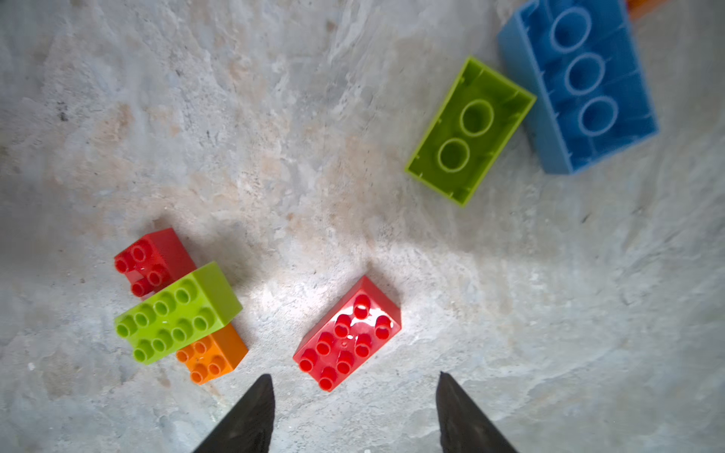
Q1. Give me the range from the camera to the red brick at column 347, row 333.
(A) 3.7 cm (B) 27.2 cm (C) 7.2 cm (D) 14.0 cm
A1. (D)

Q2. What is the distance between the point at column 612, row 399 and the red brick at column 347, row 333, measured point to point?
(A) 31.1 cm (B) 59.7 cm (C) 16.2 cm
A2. (C)

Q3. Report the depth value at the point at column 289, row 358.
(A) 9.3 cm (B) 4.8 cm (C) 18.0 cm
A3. (C)

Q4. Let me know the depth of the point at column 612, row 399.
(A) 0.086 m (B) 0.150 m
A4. (B)

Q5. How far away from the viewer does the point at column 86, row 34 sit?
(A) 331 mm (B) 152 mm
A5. (B)

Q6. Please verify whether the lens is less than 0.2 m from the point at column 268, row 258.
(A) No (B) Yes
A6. (B)

